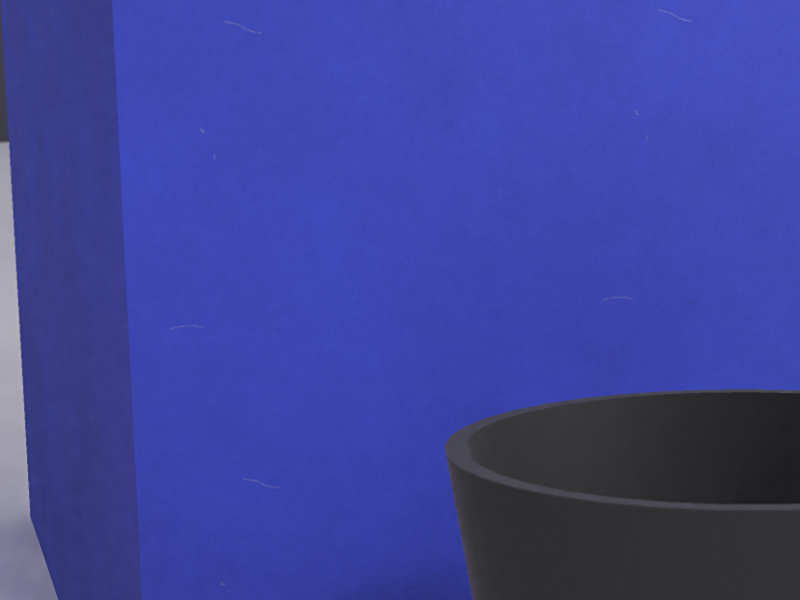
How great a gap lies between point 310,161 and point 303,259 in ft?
0.056

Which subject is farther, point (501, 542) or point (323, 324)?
point (323, 324)

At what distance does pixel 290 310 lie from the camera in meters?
0.331

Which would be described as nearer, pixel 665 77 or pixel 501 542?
pixel 501 542

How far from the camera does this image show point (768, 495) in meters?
0.322

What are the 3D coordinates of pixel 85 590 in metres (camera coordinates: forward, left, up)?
(0.438, 0.072, -0.067)

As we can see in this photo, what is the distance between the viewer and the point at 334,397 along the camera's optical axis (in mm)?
334

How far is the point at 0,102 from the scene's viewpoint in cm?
395.3

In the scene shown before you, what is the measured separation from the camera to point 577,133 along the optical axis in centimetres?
34.1

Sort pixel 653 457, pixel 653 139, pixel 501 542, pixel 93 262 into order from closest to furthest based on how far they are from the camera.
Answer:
1. pixel 501 542
2. pixel 653 457
3. pixel 653 139
4. pixel 93 262

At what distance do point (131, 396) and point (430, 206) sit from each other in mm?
62

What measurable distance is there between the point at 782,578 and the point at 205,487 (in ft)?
0.394

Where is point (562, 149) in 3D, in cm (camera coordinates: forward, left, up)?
(34.0, -2.9, 2.7)

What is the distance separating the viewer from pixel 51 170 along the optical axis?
45.6 centimetres

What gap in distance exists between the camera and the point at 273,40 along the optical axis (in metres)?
0.324

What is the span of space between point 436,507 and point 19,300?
0.297 metres

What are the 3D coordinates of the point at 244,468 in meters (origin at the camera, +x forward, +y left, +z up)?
(0.332, 0.027, -0.029)

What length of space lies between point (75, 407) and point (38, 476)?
0.146 meters

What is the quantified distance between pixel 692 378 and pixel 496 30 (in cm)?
7.4

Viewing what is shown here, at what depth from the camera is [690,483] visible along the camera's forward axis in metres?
0.324

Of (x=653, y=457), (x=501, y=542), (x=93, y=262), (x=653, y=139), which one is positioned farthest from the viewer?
(x=93, y=262)

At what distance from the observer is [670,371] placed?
0.350 meters

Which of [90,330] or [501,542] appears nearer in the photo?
[501,542]
